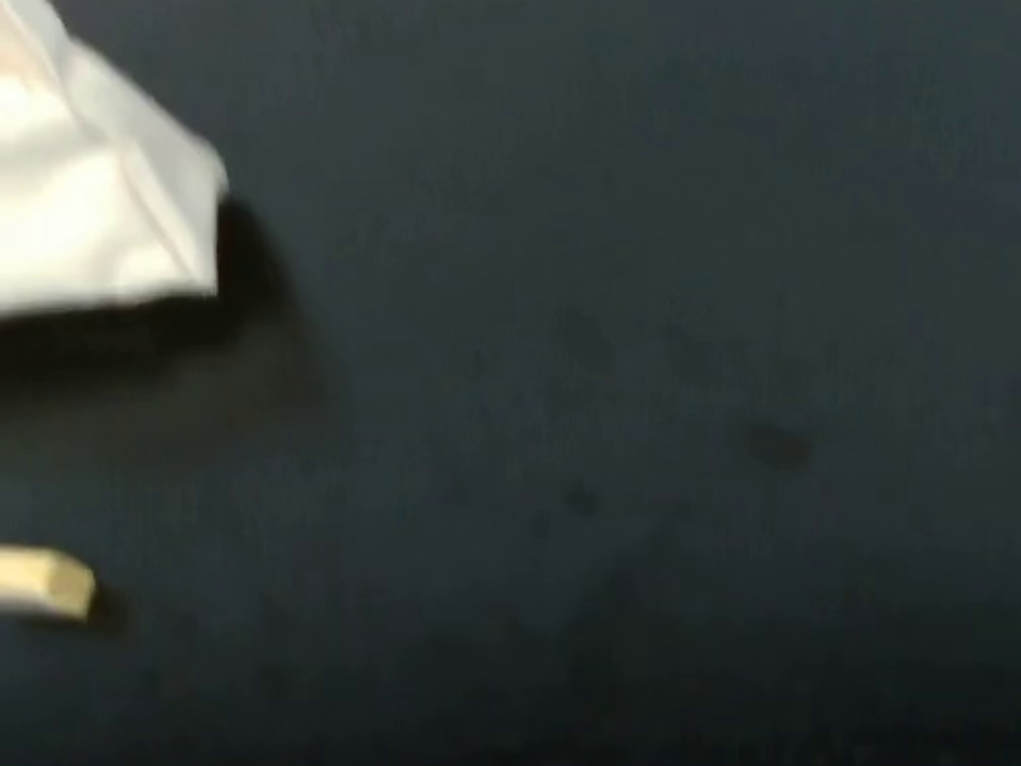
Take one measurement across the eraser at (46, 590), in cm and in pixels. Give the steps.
Real size: about 2.1 cm
Edge pixels: (44, 616), (50, 550)
Apparent size = sqrt((50 - 44)^2 + (616 - 550)^2) = 66 px
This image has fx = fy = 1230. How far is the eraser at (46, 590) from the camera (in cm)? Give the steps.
Distance from the camera = focal length * real size / apparent size = 1230 * 2.1 / 66 = 39.1 cm
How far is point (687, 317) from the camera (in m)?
0.399
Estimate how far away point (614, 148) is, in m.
0.437
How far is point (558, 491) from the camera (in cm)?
37.6
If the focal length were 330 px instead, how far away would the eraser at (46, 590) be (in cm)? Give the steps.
Distance from the camera = focal length * real size / apparent size = 330 * 2.1 / 66 = 10.5 cm
